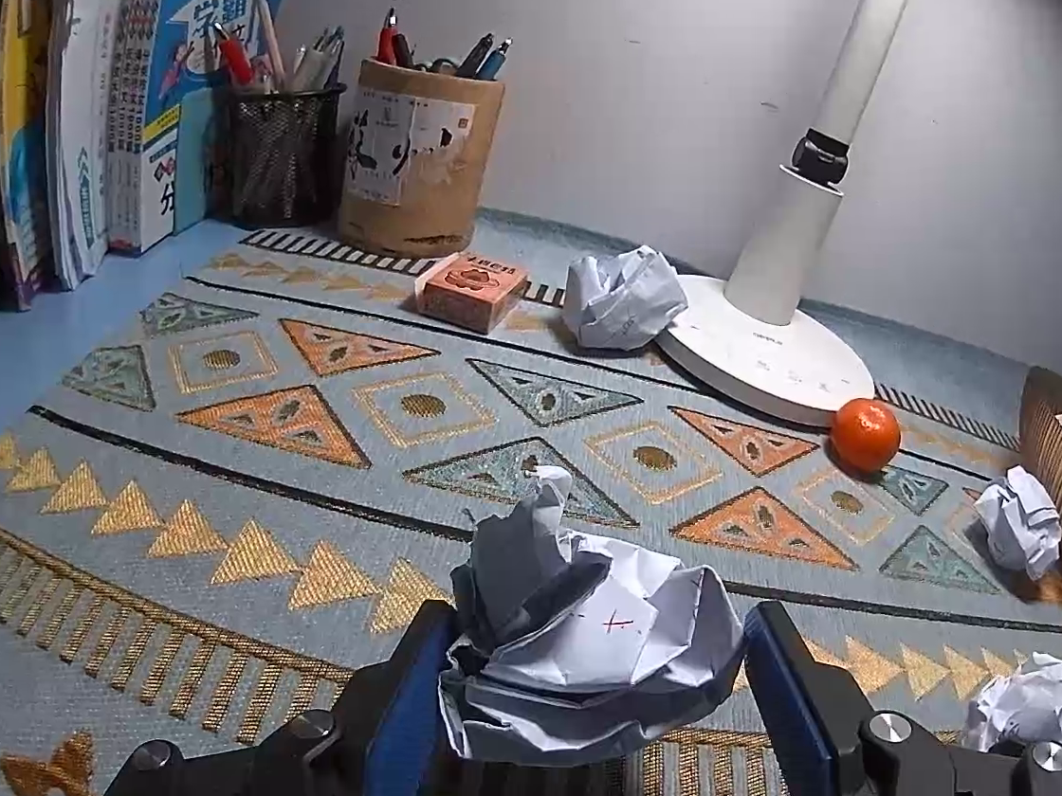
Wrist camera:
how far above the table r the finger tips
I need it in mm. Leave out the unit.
39
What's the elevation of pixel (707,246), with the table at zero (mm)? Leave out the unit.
32
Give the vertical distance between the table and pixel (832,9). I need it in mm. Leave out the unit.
244
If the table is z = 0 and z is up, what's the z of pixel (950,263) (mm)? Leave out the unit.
96
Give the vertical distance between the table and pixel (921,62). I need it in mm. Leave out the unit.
239
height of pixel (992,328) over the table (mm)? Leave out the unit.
61
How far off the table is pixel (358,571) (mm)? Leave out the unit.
0
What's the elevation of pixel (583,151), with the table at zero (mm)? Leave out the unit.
75
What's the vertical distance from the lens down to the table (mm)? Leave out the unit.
145
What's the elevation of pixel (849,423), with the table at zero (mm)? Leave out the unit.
22
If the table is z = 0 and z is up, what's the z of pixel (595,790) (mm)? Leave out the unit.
0
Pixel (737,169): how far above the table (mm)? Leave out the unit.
96
